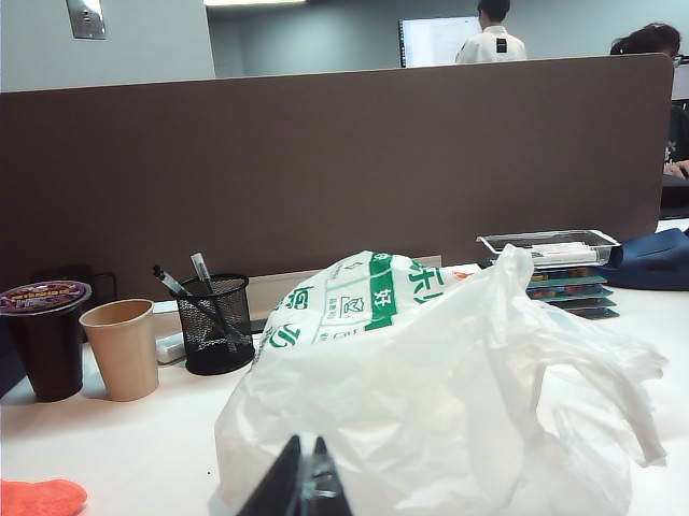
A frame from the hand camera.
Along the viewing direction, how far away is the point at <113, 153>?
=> 691 mm
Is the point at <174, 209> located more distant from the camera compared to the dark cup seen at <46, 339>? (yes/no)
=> Yes
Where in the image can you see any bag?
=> <441, 399>
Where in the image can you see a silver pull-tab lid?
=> I don't see any silver pull-tab lid in this image.
